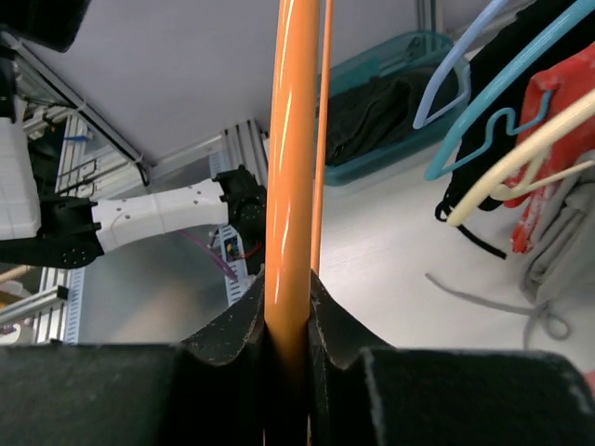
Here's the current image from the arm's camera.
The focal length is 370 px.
* **foreground pick, the spot at column 401, row 369 vs the spot at column 556, row 323:** spot at column 401, row 369
* **the spot at column 532, row 270 depth (inches):** 17.3
* **distance from camera to the spot at column 195, row 99 (inches):** 31.1
* **which farther the spot at column 56, row 248 or the spot at column 276, row 227:** spot at column 56, row 248
* **distance from camera to the spot at column 412, row 60 (inches):** 30.1
* **distance between the spot at column 195, row 99 and the spot at column 56, row 248 (inches):** 17.5
